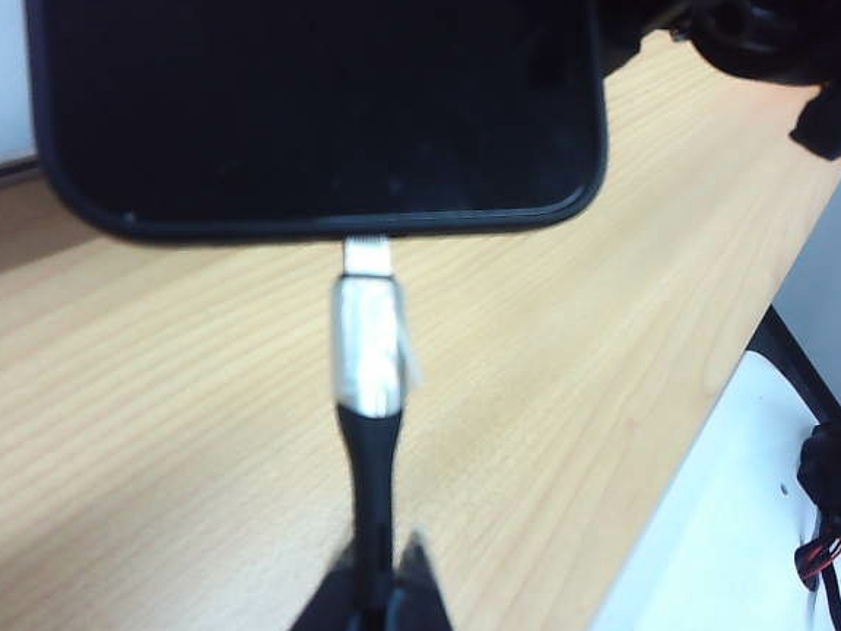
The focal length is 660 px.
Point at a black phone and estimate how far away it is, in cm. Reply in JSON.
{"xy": [235, 88], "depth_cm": 8.0}
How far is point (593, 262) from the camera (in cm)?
30.8
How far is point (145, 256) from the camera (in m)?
0.178
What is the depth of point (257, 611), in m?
0.159
